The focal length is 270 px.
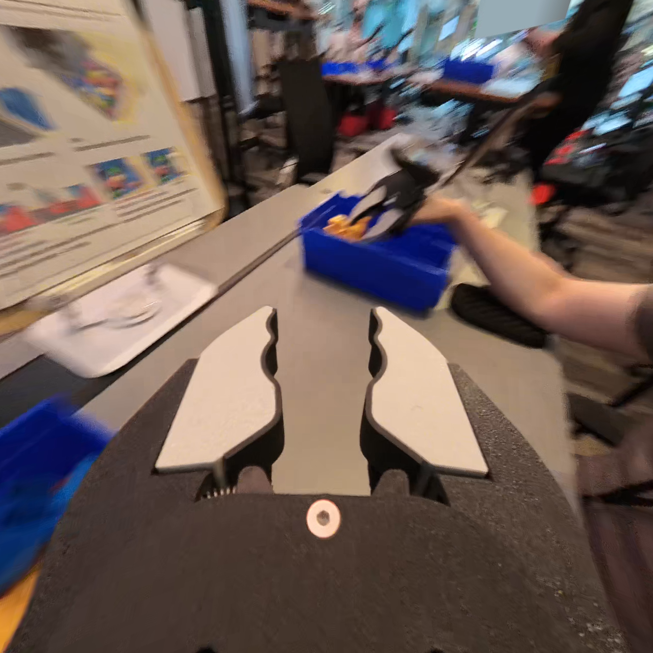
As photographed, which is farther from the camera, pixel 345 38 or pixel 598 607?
pixel 345 38

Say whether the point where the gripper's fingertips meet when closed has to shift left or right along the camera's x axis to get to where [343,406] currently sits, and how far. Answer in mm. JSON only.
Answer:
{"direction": "right", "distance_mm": 24}

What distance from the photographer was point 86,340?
0.399 meters

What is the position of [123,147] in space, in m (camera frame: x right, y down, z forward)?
(-0.231, -0.204, 0.312)

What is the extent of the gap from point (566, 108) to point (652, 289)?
178.5 centimetres

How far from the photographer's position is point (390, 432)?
0.069 m

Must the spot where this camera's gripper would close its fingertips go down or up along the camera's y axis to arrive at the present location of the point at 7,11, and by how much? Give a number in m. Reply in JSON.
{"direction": "up", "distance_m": 0.258}

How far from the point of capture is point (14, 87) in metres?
0.238

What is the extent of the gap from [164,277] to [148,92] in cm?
27.9

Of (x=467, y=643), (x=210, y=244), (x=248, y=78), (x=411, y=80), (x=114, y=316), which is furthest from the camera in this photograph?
(x=411, y=80)

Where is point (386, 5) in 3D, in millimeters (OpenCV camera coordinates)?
(950, -5056, 4312)

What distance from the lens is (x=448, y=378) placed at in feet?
0.284

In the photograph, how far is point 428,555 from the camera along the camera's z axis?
0.148 feet

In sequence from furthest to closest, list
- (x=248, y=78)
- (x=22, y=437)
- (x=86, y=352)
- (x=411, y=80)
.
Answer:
(x=411, y=80) > (x=248, y=78) > (x=86, y=352) > (x=22, y=437)

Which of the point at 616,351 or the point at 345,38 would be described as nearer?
the point at 616,351

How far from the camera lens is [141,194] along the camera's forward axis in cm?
33.2

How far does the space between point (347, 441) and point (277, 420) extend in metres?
0.300

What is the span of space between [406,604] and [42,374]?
0.502 metres

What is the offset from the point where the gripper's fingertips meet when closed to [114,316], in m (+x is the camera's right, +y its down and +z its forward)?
(-0.327, -0.008, 0.279)

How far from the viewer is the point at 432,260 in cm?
64.5

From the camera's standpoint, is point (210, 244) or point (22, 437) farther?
point (210, 244)

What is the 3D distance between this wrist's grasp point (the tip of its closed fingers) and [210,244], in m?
0.561

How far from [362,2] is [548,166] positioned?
14.605ft

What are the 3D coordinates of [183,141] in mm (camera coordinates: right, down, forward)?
(-194, -250, 370)

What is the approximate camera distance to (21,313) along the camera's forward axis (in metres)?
0.260

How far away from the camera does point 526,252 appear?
0.503 meters

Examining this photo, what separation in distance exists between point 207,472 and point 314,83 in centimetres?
174.5
